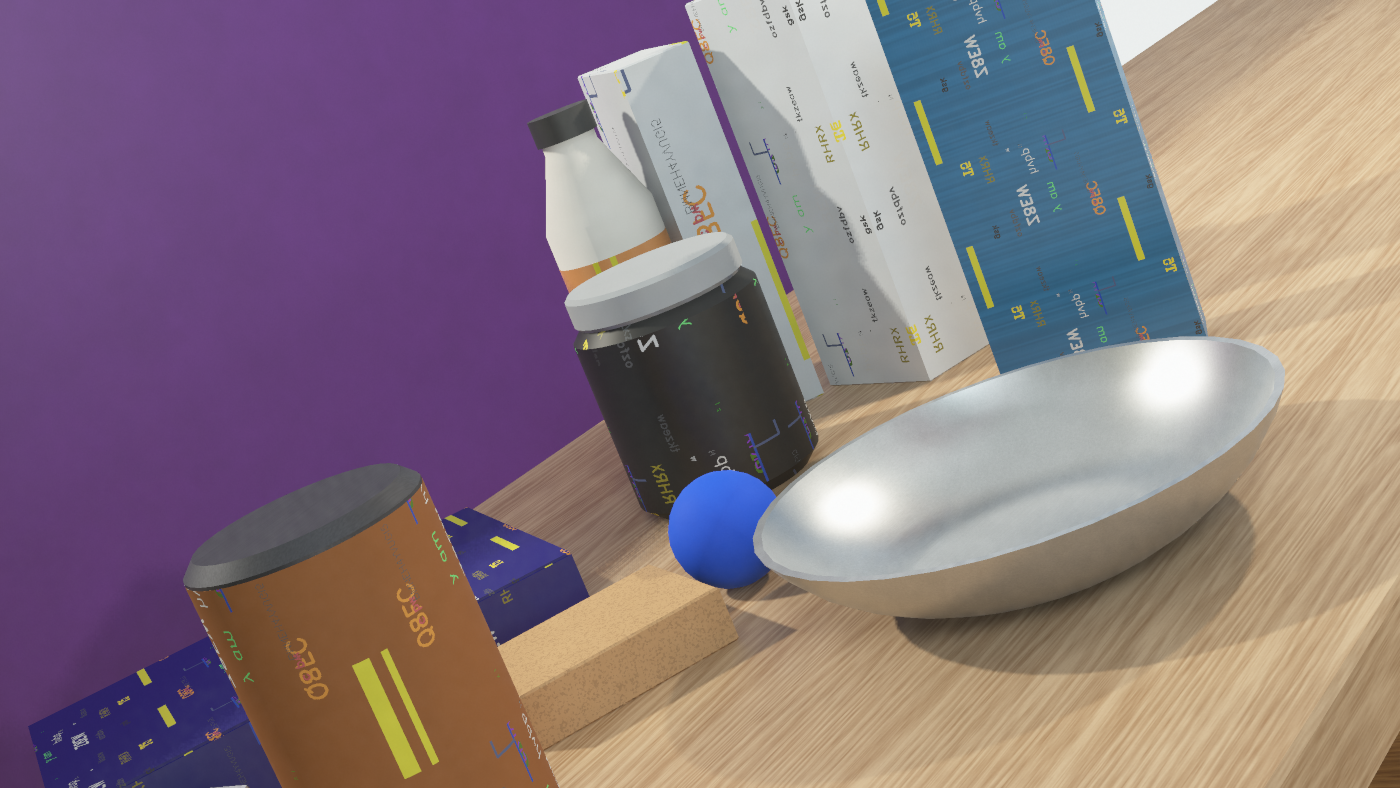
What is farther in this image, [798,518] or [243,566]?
[798,518]

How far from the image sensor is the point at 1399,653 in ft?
1.556

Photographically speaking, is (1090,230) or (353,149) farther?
(353,149)

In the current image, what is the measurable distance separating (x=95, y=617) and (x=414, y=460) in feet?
0.834

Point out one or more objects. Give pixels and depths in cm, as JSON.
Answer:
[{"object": "box", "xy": [614, 649], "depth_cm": 60.2}, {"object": "jar", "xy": [690, 370], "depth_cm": 74.6}]

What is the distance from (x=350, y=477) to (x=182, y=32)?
0.730 meters

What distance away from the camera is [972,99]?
717 millimetres

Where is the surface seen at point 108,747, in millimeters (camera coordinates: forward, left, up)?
(669, 215, -128)

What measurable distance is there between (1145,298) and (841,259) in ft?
0.528

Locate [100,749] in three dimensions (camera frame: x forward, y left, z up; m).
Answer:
(0.671, 0.218, -0.129)

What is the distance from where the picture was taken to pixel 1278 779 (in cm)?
41.7

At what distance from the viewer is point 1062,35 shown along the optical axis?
702mm

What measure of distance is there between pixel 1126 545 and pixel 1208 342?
12.6 cm

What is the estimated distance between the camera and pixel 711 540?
25.49 inches

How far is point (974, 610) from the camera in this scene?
53.3cm

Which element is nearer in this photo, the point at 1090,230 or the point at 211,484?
the point at 1090,230

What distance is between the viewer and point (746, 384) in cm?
75.4

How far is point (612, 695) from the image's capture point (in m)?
0.603
